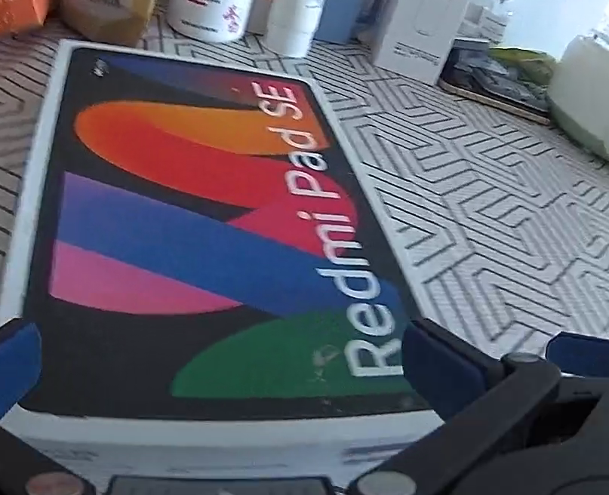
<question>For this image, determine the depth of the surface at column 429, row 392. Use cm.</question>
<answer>13.2</answer>
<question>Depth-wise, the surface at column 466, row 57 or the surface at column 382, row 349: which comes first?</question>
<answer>surface at column 382, row 349</answer>
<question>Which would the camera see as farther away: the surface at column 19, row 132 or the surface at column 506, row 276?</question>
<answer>surface at column 506, row 276</answer>
